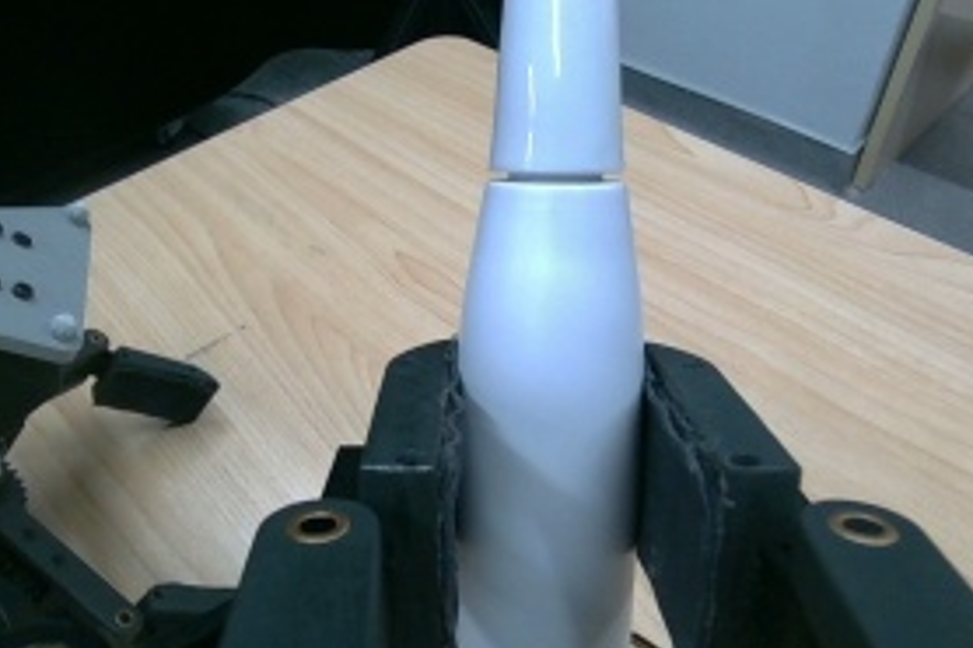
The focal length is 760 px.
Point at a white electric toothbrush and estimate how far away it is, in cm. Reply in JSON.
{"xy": [547, 331], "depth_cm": 8.7}
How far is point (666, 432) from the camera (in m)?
0.087
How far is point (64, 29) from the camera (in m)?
1.245
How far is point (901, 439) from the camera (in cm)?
28.5
